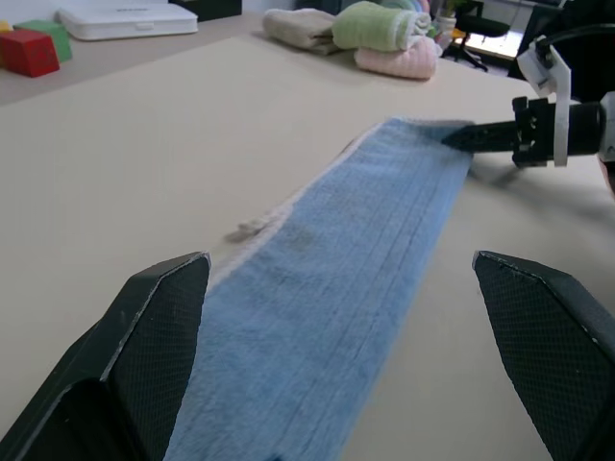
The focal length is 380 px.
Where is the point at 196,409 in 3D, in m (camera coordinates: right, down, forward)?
(-0.047, 0.074, 0.156)

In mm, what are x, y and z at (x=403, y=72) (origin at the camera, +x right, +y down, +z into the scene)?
(148, -252, 591)

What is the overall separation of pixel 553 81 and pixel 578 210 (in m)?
0.12

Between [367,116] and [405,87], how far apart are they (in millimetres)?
161

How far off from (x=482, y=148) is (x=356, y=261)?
218 mm

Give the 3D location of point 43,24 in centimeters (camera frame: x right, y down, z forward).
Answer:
(-31.8, -25.0, 44.7)

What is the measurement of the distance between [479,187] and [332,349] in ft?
0.80

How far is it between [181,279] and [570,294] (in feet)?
0.25

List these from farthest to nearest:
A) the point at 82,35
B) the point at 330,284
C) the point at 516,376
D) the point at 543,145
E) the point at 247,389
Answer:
1. the point at 82,35
2. the point at 543,145
3. the point at 330,284
4. the point at 247,389
5. the point at 516,376

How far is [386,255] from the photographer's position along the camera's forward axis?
0.25 metres

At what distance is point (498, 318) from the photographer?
89 mm

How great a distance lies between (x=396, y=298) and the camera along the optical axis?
0.748 ft

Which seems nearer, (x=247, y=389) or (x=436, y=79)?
(x=247, y=389)

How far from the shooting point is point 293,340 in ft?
0.63

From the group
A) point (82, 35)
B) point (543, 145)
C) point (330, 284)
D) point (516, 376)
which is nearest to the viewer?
point (516, 376)

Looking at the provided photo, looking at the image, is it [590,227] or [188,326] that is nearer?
[188,326]

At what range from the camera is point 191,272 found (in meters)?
0.09

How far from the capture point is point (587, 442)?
6.2 centimetres

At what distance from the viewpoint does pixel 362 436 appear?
0.17 metres

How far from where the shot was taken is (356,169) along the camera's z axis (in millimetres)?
332

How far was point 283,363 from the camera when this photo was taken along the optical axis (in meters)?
0.18

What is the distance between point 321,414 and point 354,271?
9.2cm
